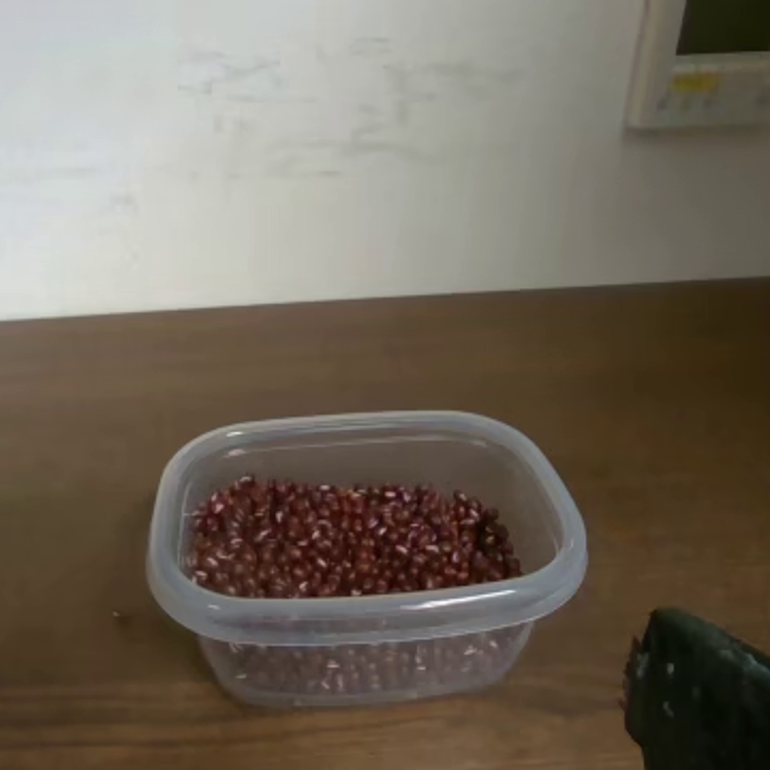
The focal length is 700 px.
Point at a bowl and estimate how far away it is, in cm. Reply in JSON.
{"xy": [430, 642], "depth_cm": 24.6}
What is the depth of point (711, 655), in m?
0.078
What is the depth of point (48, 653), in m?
0.301
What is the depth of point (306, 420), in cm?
31.9
